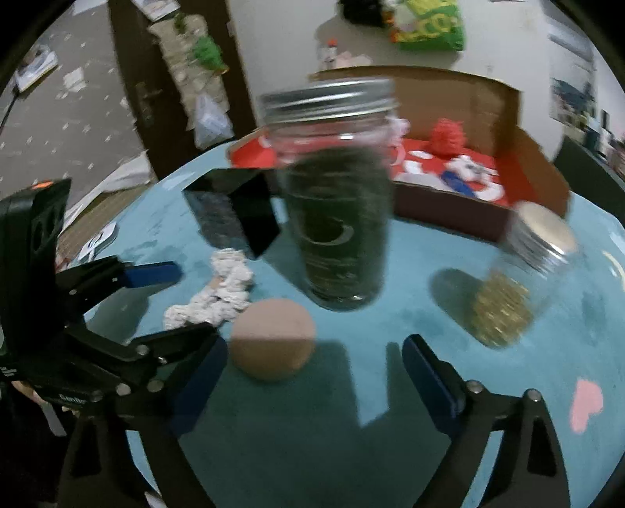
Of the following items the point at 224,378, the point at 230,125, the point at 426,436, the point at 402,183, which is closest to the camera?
the point at 426,436

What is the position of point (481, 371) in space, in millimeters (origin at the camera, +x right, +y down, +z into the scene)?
(96, 57, 103)

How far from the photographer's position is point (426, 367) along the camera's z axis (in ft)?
0.264

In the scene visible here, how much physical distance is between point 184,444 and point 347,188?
16.1cm

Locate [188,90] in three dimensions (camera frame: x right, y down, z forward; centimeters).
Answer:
(-65.0, -94.4, 85.4)

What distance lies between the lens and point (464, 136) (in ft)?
0.966

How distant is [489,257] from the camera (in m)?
0.157

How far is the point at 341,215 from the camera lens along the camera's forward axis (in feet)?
0.322

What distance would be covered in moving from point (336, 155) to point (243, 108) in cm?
162.3

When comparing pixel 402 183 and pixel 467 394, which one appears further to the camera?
pixel 402 183

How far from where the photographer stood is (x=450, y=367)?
0.076 metres

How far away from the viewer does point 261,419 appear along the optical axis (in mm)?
109

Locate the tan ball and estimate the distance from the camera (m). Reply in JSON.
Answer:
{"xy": [273, 338], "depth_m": 0.136}

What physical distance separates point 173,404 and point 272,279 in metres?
0.126

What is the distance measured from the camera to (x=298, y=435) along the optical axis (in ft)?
0.330

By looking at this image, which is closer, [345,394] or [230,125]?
[345,394]

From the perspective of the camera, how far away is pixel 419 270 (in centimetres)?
16.2

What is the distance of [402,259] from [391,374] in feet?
0.293
